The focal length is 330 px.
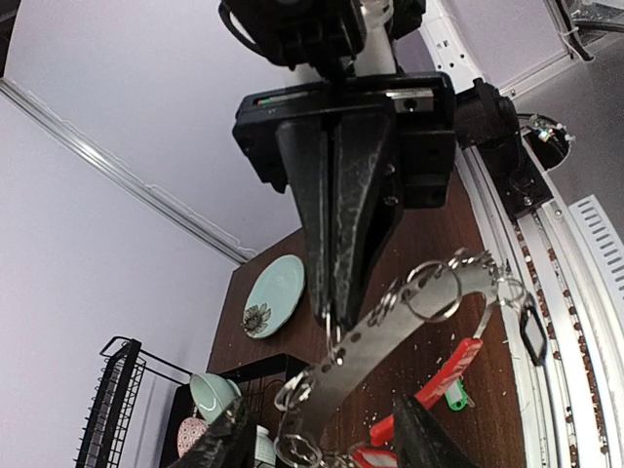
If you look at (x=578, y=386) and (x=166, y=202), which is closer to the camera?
(x=578, y=386)

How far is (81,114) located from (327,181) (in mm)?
871

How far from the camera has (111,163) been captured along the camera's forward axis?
75.2 cm

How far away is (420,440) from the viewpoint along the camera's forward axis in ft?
0.210

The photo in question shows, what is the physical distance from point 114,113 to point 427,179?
31.41 inches

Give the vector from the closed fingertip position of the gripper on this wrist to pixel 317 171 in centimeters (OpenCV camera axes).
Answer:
(-0.2, -7.9, 2.4)

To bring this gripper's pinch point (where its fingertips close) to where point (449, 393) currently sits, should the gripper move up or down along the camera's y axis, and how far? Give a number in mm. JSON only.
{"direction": "down", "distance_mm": 115}

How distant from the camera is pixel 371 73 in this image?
130 millimetres

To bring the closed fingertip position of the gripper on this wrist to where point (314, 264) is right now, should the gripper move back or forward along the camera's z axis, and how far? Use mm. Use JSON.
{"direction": "forward", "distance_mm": 17}

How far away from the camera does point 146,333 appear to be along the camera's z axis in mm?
692

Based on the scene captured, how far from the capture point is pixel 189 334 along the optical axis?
78.0 cm

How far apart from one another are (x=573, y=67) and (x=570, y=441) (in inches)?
22.93

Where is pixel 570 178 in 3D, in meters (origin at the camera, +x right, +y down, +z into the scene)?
(0.327, -0.085, 0.340)

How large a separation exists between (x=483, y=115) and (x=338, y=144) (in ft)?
1.019

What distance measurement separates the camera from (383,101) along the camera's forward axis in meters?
0.119

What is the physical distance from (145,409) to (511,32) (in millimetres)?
1078

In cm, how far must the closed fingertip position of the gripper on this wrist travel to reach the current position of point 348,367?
1.7

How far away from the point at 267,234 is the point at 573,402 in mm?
835

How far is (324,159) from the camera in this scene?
0.386 ft

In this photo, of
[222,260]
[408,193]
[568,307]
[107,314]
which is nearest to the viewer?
[408,193]

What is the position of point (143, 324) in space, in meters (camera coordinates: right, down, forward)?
(-0.429, 0.194, 0.697)

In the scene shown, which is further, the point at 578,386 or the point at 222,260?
the point at 222,260

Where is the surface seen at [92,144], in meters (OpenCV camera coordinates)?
(-0.623, -0.269, 0.714)

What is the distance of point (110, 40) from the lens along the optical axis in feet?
1.660

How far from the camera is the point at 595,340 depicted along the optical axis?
9.26 inches

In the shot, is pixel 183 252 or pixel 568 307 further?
pixel 183 252

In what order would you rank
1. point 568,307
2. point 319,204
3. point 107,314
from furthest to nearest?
1. point 107,314
2. point 568,307
3. point 319,204
